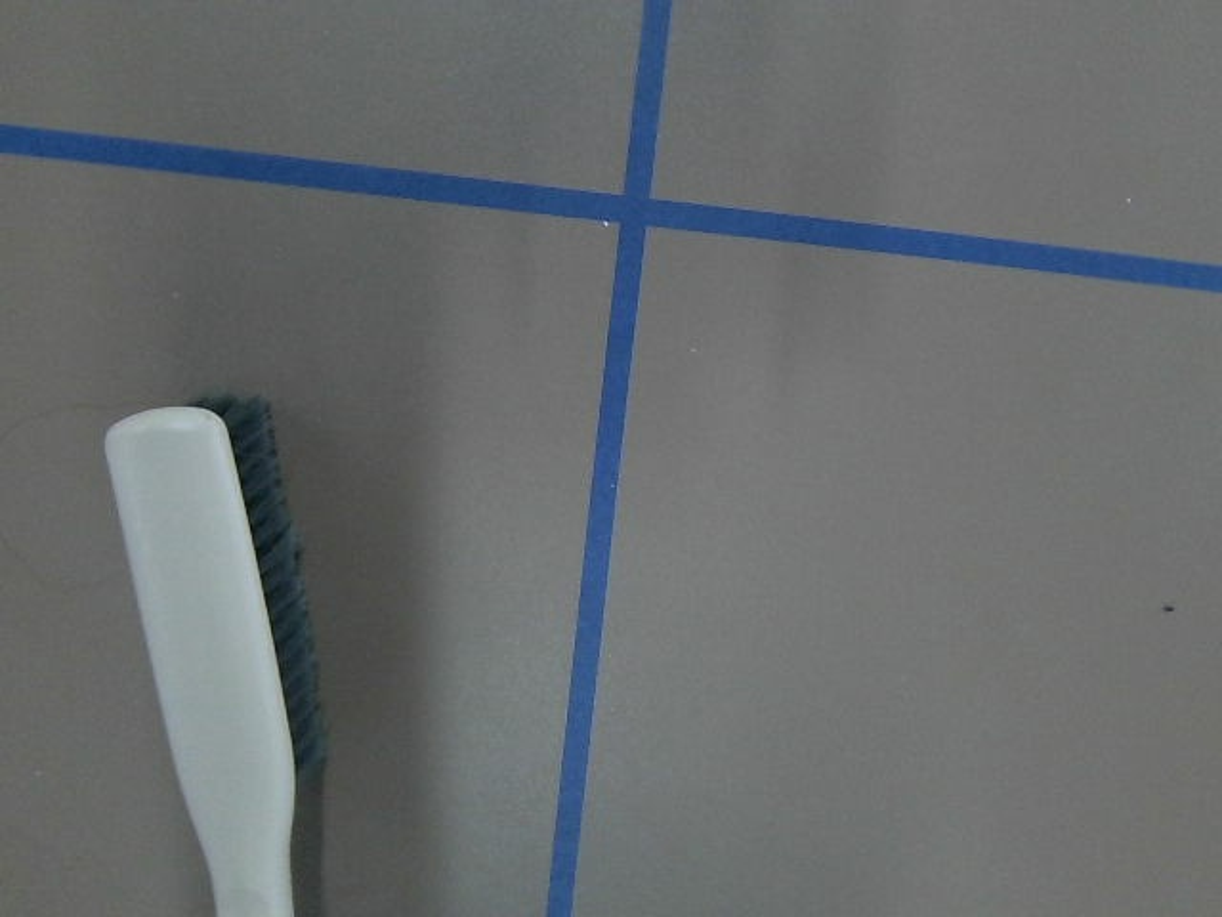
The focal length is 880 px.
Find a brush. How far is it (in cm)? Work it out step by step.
Pixel: (214, 553)
Opposite edges: (155, 677), (312, 643)
Size in the image = sqrt((312 - 155)^2 + (677 - 643)^2) = 161 px
Actual size ≈ 5.7 cm
Depth = focal length * actual size / size in the image = 880 * 5.7 / 161 = 31.2 cm
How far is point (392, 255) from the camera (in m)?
0.323
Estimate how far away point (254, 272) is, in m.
0.321
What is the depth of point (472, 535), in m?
0.335
